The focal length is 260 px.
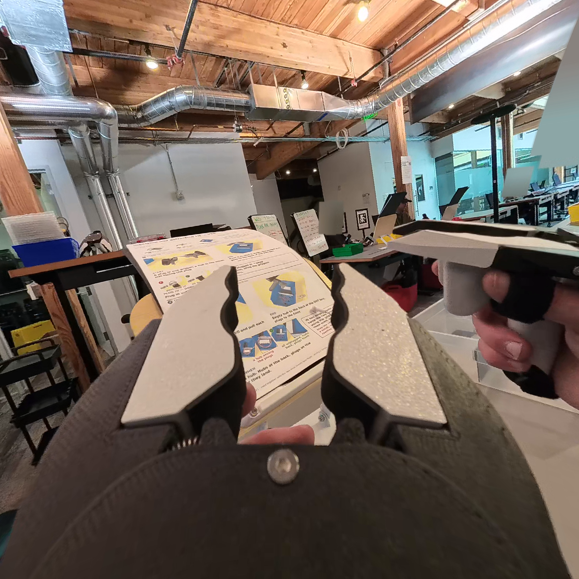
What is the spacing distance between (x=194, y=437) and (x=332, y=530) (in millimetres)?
39

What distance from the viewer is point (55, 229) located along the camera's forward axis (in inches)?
45.62

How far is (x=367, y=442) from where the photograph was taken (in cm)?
6.8

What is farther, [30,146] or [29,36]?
[30,146]

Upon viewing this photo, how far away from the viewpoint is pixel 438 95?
3.837m

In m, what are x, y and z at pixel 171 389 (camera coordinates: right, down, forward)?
(-0.031, 0.026, 0.066)

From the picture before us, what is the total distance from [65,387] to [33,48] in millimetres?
2319

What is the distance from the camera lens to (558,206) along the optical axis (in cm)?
483.3

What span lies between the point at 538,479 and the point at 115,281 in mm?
4416

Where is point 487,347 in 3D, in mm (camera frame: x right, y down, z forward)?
(163, 47, 216)

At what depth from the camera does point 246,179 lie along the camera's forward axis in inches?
190.89

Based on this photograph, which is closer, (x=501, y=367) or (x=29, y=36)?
(x=501, y=367)

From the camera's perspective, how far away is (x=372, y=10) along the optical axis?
3091mm

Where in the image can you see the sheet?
(243, 286)

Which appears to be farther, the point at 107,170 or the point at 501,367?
the point at 107,170

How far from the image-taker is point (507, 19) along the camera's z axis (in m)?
2.635

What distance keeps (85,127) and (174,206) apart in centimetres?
175.5

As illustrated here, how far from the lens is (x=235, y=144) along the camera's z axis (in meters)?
4.702
